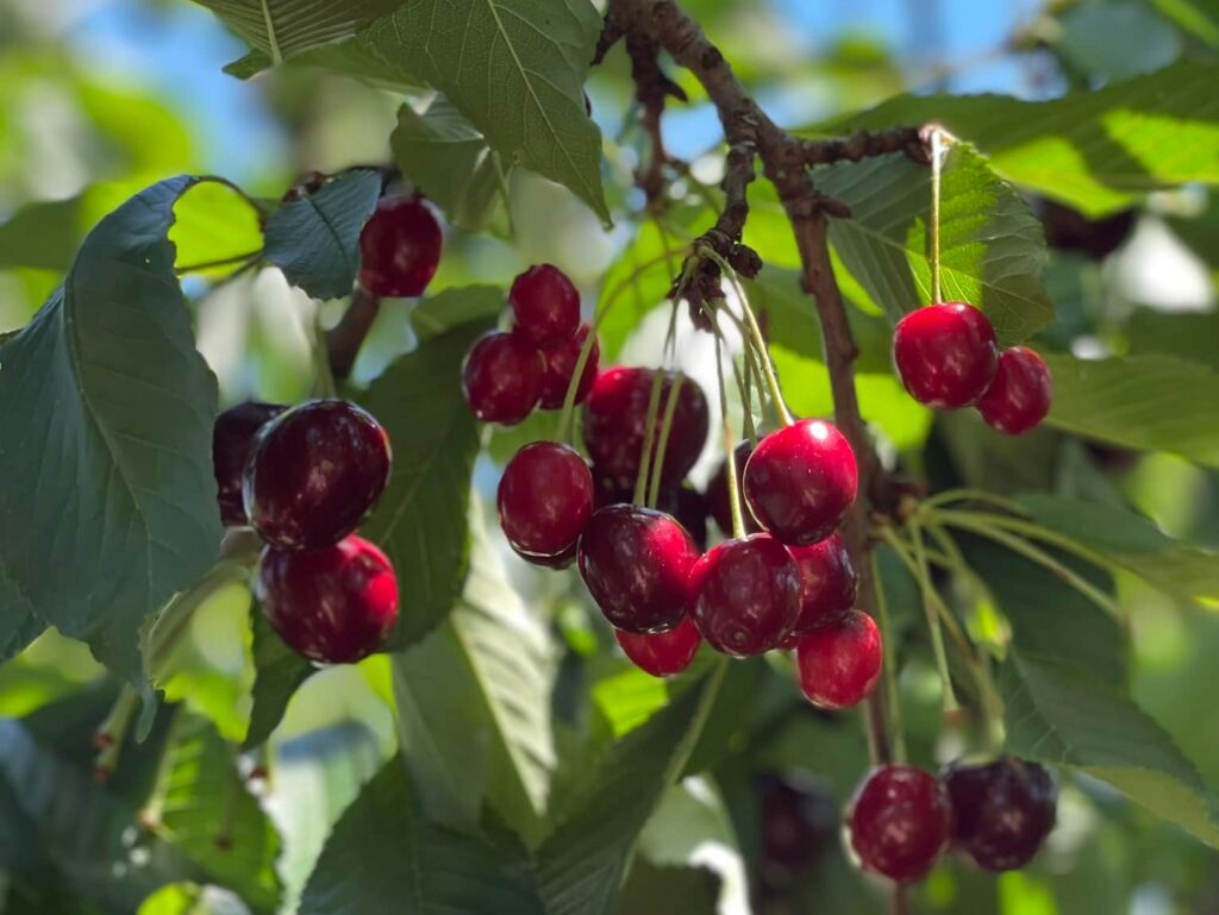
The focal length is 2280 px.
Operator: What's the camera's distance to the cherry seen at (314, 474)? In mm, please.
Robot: about 415 mm
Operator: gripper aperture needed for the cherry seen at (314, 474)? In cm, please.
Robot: about 2.5 cm
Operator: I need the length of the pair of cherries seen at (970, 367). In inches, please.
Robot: about 1.2 in
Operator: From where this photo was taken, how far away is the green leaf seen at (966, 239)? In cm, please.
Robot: about 42.8 cm
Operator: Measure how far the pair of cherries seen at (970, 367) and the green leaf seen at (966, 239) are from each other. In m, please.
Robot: about 0.033 m
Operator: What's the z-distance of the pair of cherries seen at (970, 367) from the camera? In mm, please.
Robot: about 408 mm
